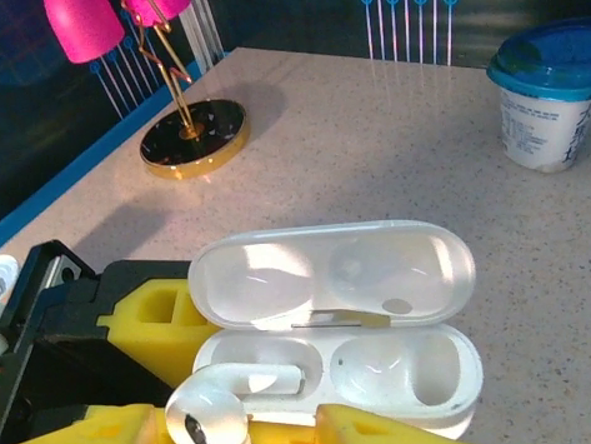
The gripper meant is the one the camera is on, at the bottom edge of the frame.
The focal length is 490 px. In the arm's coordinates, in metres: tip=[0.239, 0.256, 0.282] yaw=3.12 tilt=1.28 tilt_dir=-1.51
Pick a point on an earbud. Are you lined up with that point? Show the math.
Earbud: at (211, 428)
Where the gripper would land if lowered vertically: (238, 435)
Error right in the picture ≈ -0.004 m
Error up in the picture ≈ 0.001 m
Picture right, in the arm's axes = (cos(yaw), sin(yaw)) = (cos(3.12), sin(3.12)) = (-1.000, 0.022)
Picture up, in the arm's axes = (-sin(yaw), cos(yaw)) = (-0.022, -1.000)
Move = error right * picture right + error up * picture up = -0.004 * (-1.000, 0.022) + 0.001 * (-0.022, -1.000) = (0.004, -0.001) m
Target = tip + move = (0.239, 0.256) + (0.004, -0.001) = (0.243, 0.255) m
Distance to move = sqrt(0.004^2 + (-0.001)^2) = 0.004 m
Lined up (within 0.02 m)? 0.004 < 0.02, so yes
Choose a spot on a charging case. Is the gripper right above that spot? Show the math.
Charging case: at (341, 374)
Where the gripper would land if lowered vertically: (238, 435)
Error right in the picture ≈ 0.022 m
Error up in the picture ≈ 0.013 m
Picture right, in the arm's axes = (cos(yaw), sin(yaw)) = (cos(3.12), sin(3.12)) = (-1.000, 0.022)
Picture up, in the arm's axes = (-sin(yaw), cos(yaw)) = (-0.022, -1.000)
Move = error right * picture right + error up * picture up = 0.022 * (-1.000, 0.022) + 0.013 * (-0.022, -1.000) = (-0.022, -0.013) m
Target = tip + move = (0.239, 0.256) + (-0.022, -0.013) = (0.217, 0.243) m
Distance to move = sqrt((-0.022)^2 + (-0.013)^2) = 0.026 m
Lined up (within 0.02 m)? 0.026 >= 0.02, so no
